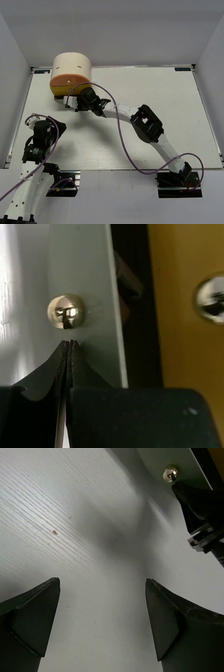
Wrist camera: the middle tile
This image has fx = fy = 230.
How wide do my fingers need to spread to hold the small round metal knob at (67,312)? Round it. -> 2 cm
